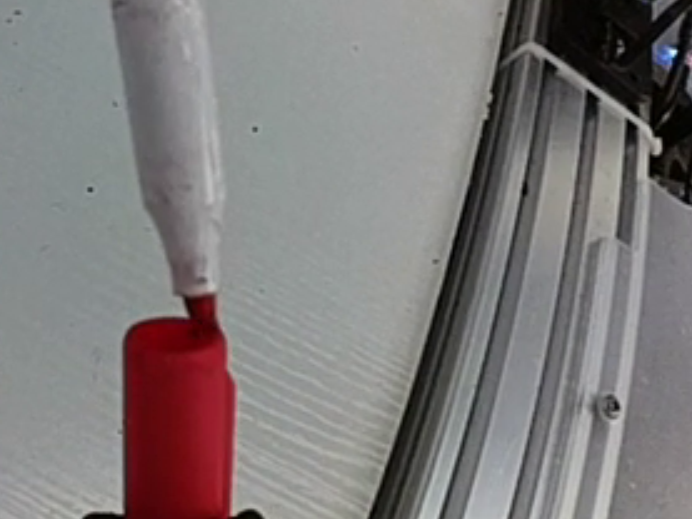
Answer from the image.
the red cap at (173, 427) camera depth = 8.4 centimeters
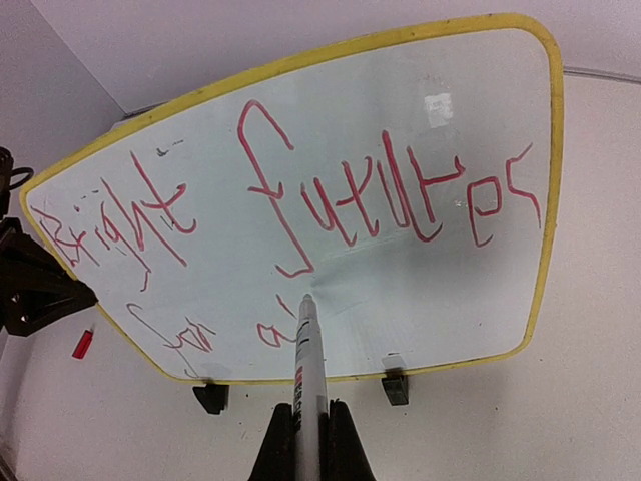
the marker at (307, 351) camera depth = 12.5 centimeters
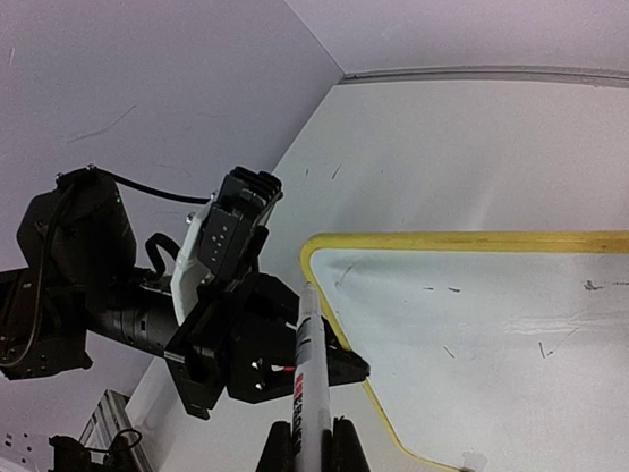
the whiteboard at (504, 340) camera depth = 13.8 centimeters
